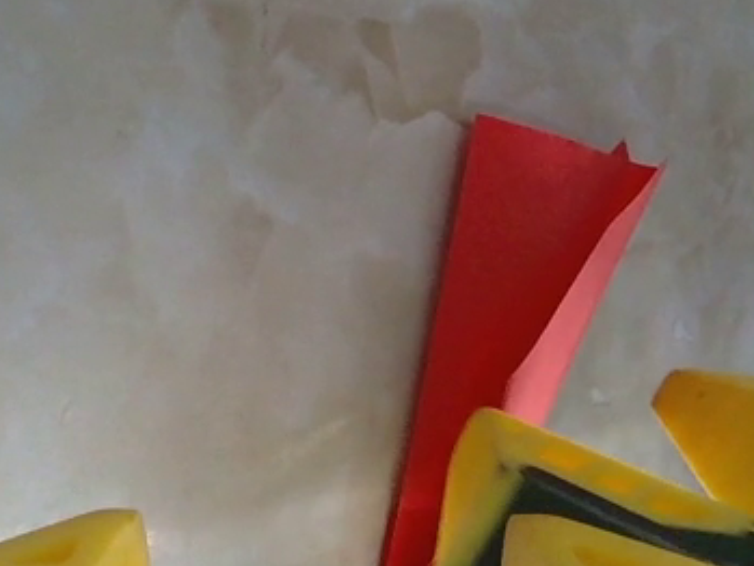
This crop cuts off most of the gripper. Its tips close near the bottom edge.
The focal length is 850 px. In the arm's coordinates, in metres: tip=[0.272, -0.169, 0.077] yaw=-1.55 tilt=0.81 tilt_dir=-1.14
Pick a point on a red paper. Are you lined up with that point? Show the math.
Red paper: at (551, 206)
Going straight down, the gripper lands at: (55, 405)
Gap right in the picture: about 0.132 m
Gap up in the picture: about 0.024 m
Picture right, in the arm's axes = (cos(yaw), sin(yaw)) = (cos(-1.55), sin(-1.55)) = (0.021, -1.000)
Picture up, in the arm's axes = (-sin(yaw), cos(yaw)) = (1.000, 0.021)
Move = gap right * picture right + gap up * picture up = 0.132 * (0.021, -1.000) + 0.024 * (1.000, 0.021) = (0.027, -0.131) m
New position = tip + move = (0.272, -0.169) + (0.027, -0.131) = (0.299, -0.300) m
Length of the move = sqrt(0.027^2 + (-0.131)^2) = 0.134 m
Lined up (within 0.02 m)? 0.134 >= 0.02, so no
